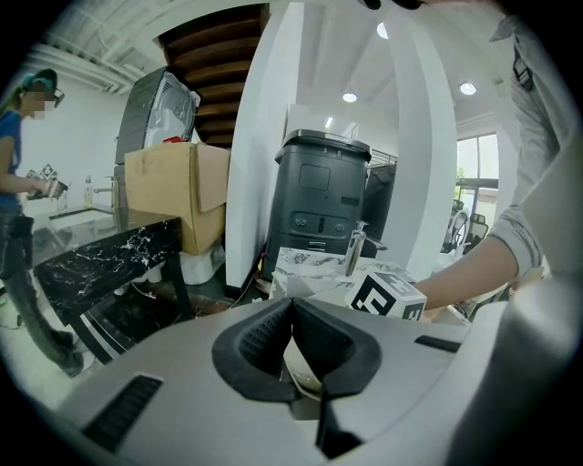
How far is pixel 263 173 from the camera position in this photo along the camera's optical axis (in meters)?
0.97

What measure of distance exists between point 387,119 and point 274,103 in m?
5.90

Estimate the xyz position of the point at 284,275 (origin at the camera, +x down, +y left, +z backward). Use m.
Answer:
(0.106, 0.016, -0.312)

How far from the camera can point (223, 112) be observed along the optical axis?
1.52 metres

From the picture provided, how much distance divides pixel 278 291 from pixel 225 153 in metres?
0.66

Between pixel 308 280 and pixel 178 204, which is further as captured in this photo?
pixel 178 204

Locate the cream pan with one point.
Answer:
[301,369]

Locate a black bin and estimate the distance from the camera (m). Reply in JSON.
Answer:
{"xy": [322, 197], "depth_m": 0.750}

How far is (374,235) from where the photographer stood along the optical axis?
0.95 m

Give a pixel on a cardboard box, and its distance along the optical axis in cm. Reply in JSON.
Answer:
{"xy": [173, 197], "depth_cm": 44.7}

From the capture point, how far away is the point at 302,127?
161.4cm

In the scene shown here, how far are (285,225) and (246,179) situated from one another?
33.1 cm

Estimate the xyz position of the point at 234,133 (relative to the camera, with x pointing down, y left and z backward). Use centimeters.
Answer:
(-49.5, 28.9, -58.7)

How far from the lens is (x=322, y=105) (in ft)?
12.29

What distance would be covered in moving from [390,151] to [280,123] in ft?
18.38

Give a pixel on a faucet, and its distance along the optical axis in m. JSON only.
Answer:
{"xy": [352, 251], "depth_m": 0.399}

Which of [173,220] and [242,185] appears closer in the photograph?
[173,220]

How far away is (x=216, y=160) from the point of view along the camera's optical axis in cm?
51.9

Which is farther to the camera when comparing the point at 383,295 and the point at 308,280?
the point at 308,280

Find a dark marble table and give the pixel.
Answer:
(100, 260)

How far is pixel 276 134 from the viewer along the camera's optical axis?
1.18 m

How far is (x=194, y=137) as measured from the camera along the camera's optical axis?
1769mm
